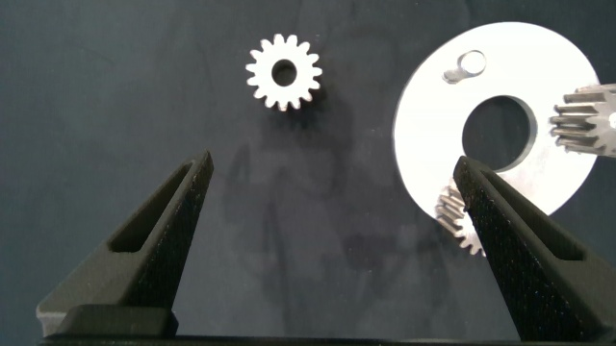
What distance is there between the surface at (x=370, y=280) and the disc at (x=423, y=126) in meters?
0.116 metres
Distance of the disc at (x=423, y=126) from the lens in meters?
0.199 metres
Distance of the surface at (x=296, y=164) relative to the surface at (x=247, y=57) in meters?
0.075 metres
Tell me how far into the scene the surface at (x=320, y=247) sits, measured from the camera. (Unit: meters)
0.222 metres
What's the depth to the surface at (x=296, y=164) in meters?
0.209 metres
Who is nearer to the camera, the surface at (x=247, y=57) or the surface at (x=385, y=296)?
the surface at (x=247, y=57)
